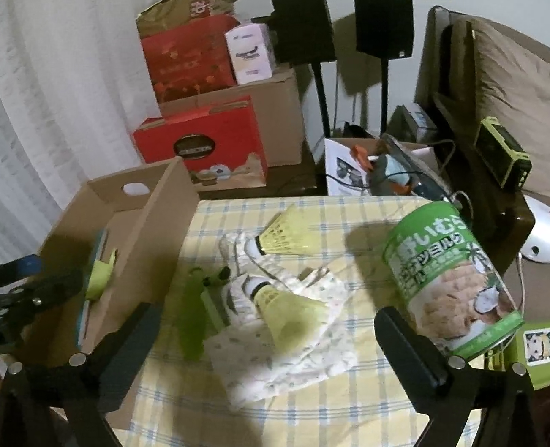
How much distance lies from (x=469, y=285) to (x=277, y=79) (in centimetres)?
61.1

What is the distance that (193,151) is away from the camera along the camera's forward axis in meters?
0.629

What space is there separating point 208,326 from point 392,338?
232 mm

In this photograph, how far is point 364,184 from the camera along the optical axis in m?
0.655

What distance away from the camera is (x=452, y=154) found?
59.6 centimetres

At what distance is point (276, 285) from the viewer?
27.3 centimetres

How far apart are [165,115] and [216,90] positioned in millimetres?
163

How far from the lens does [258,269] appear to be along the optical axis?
12.11 inches

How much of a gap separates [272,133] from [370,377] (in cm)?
62.1

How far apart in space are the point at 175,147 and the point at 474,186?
2.430ft

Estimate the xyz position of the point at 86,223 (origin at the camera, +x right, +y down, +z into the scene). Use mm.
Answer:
(-349, -2, 389)

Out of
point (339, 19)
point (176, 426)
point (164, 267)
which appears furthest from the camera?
point (339, 19)

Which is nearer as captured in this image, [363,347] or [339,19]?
[363,347]

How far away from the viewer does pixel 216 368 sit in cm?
19.0

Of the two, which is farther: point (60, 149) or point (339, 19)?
point (339, 19)

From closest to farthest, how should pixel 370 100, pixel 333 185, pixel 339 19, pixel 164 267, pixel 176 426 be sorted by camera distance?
1. pixel 176 426
2. pixel 164 267
3. pixel 333 185
4. pixel 339 19
5. pixel 370 100

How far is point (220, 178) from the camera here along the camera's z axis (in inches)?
27.34

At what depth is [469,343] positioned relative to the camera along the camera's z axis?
0.132 metres

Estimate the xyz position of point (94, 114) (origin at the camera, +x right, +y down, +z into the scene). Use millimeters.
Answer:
(-370, -229, 406)

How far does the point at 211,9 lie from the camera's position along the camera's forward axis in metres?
0.453

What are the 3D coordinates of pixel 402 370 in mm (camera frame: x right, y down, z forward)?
(46, 52, 73)

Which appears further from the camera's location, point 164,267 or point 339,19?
point 339,19

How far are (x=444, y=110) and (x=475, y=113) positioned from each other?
11.2 cm
